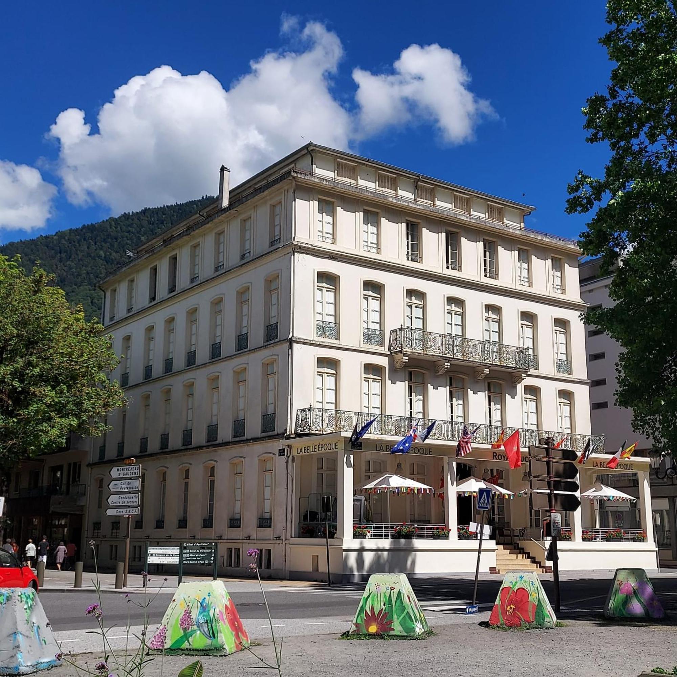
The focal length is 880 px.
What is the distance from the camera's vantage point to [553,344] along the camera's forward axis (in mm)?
38625

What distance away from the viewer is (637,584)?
13.7 metres

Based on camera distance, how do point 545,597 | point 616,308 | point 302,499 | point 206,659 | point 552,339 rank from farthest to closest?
1. point 552,339
2. point 302,499
3. point 616,308
4. point 545,597
5. point 206,659

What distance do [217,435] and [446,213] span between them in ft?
42.4

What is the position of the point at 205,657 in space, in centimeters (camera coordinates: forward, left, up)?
(942, 142, -343)

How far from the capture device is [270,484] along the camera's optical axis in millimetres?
31422

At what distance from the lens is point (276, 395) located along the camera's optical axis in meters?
31.7

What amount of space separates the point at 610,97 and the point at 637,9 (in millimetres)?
1937

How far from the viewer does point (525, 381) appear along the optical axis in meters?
37.1

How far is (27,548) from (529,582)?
26709 mm

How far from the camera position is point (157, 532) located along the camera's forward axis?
37.2 metres

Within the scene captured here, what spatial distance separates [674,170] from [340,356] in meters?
15.9

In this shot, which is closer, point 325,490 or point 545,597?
point 545,597

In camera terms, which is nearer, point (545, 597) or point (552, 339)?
point (545, 597)

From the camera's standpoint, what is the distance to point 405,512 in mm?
33250

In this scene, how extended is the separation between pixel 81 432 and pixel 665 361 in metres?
24.5

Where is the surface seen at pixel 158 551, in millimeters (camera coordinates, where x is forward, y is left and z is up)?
(23062, 4725, -5616)

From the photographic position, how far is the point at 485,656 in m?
9.63

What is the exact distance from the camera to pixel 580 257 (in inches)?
1918

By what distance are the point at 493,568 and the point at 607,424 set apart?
19860 mm

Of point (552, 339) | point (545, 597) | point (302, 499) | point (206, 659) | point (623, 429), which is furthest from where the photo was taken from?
point (623, 429)

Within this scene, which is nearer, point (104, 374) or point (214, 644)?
point (214, 644)

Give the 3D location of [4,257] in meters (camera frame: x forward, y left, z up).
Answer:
(35.59, 13.58, 3.28)
